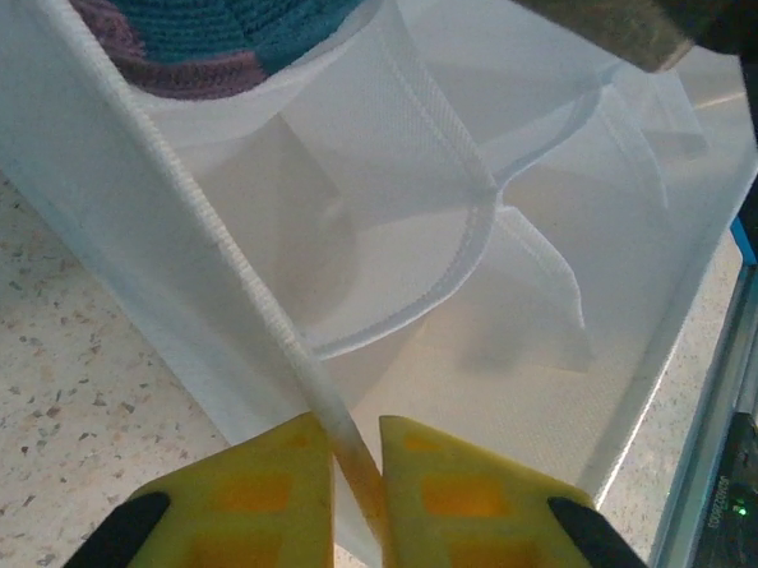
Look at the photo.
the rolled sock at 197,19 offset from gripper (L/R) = left: 2 cm
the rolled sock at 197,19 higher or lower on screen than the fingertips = higher
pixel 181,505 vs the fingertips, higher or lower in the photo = lower
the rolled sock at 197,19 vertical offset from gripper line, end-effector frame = up: 7 cm
